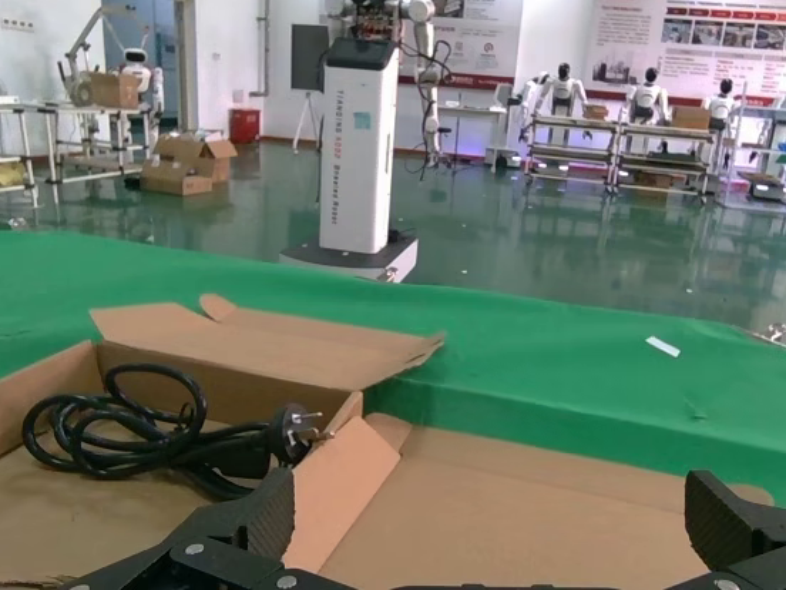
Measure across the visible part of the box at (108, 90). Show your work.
Real size ≈ 36.3 cm
Edges: (92, 89), (137, 92)
Apparent size = √((137 − 92)² + (92 − 89)²) = 45 px
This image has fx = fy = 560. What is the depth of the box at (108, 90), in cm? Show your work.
Distance = focal length × real size ÷ apparent size = 560 × 36.3 ÷ 45 = 451.7 cm
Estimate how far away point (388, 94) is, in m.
2.497
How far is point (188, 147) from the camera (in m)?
4.901
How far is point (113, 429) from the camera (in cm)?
44.5
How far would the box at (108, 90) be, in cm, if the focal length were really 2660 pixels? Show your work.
Distance = focal length × real size ÷ apparent size = 2660 × 36.3 ÷ 45 = 2145.7 cm
